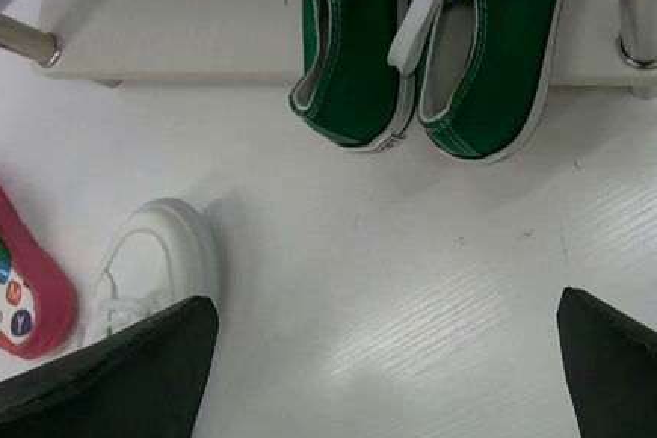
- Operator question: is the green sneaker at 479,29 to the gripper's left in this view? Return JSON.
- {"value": false}
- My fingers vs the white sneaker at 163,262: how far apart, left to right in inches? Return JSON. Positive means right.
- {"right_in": -7.5}
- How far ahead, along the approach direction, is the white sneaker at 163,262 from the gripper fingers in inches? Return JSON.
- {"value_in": 8.2}
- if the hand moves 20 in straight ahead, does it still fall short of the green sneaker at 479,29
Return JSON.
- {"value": false}
